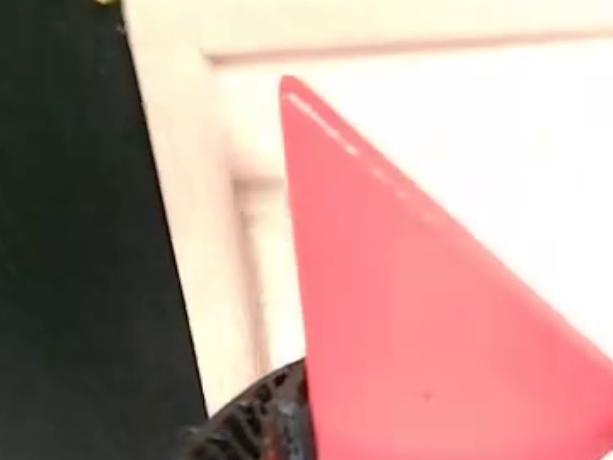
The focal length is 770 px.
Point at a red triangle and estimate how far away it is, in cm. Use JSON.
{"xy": [421, 379], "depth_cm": 10.8}
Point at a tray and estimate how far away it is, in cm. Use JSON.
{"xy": [174, 191], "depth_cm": 13.9}
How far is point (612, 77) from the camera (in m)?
0.139
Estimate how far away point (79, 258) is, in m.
0.151
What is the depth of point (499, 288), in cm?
10.2
